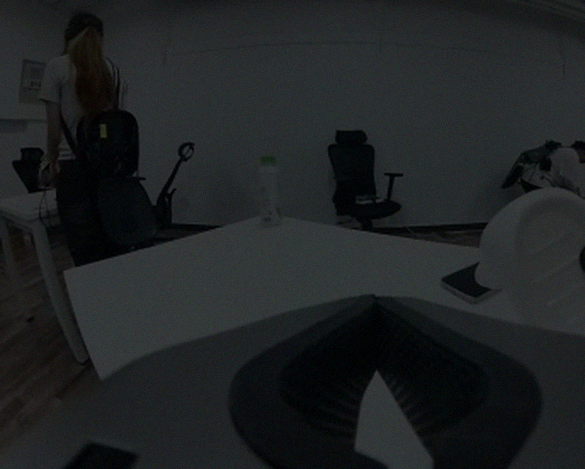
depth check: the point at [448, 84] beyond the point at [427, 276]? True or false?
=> true
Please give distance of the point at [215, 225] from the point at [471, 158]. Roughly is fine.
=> ~10 feet
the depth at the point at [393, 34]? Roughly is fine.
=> ~7 feet
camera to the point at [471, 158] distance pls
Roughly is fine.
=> ~7 feet
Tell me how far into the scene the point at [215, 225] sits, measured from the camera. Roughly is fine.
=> ~10 feet
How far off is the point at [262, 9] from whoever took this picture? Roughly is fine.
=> ~7 feet
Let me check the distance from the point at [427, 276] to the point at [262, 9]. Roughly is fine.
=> ~11 feet
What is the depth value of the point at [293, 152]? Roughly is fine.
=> ~9 feet
